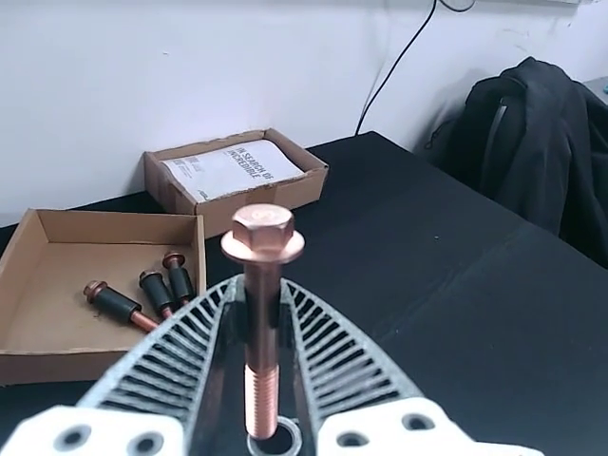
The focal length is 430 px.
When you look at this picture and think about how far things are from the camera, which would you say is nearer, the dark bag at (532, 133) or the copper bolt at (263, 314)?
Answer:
The copper bolt.
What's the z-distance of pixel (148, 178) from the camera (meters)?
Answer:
Close to 0.509 m.
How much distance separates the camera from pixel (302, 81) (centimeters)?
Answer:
Roughly 61.4 cm from the viewpoint.
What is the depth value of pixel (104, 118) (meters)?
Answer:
About 0.444 m from the camera.
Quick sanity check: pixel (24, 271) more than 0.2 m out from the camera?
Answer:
yes
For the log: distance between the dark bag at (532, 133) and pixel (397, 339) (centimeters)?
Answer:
Estimated: 58.1 cm.
